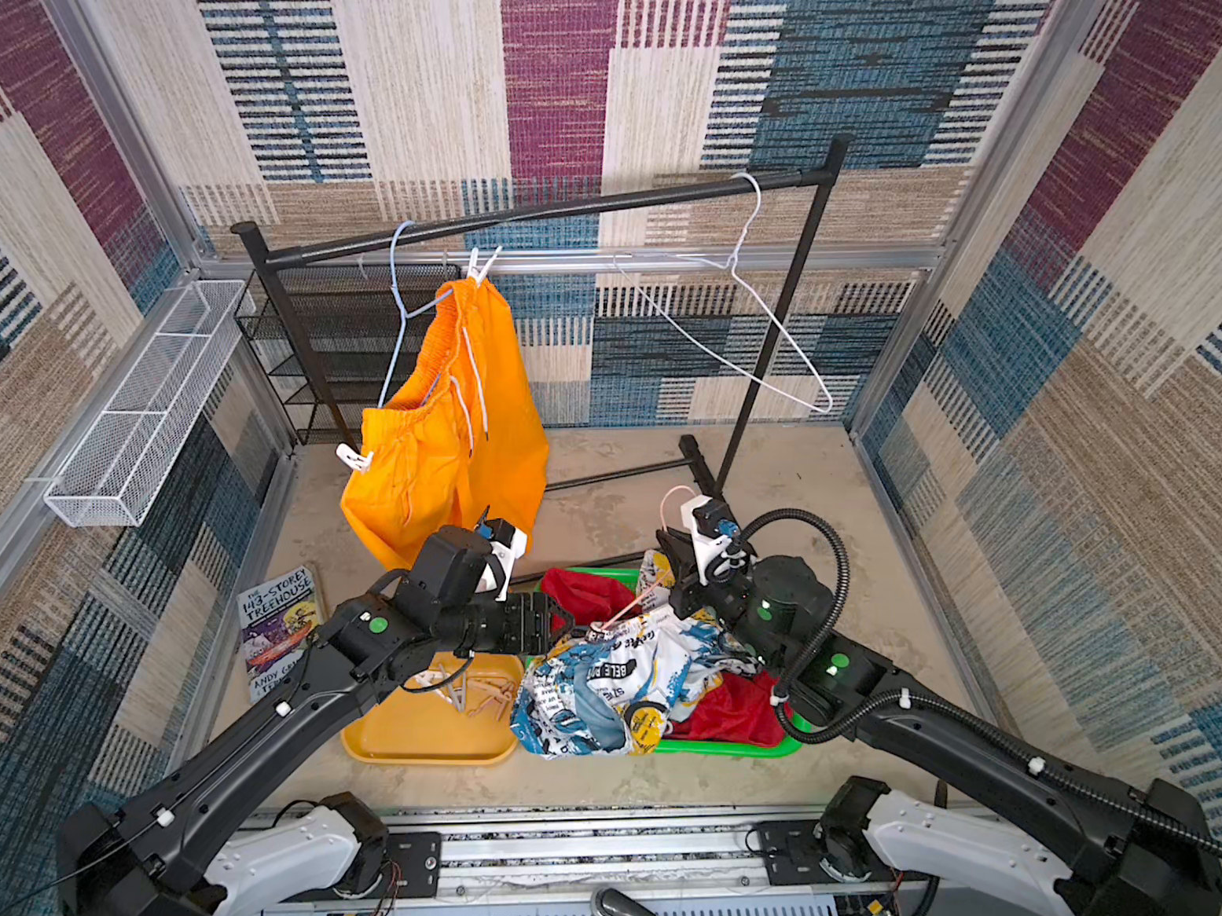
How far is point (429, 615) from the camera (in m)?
0.549
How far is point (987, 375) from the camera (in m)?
0.897
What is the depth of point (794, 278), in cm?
76.3
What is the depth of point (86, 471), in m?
0.690
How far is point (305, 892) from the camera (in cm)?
59.0
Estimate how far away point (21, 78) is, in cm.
65.0
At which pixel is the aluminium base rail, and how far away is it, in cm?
(713, 877), 74.2 cm
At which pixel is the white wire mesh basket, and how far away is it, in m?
(117, 470), 0.721 m
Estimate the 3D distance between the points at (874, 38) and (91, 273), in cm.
102.2
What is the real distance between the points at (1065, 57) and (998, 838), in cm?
90.6
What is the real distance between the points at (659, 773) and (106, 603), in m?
0.760
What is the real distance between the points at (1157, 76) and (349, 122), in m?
0.936
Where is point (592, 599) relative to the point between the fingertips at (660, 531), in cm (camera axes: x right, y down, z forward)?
-7.4, 11.0, 13.9
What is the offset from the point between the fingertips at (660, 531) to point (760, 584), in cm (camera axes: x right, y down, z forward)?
5.8, 3.6, -18.9
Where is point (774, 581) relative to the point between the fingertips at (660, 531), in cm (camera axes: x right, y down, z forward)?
7.1, 3.3, -18.8
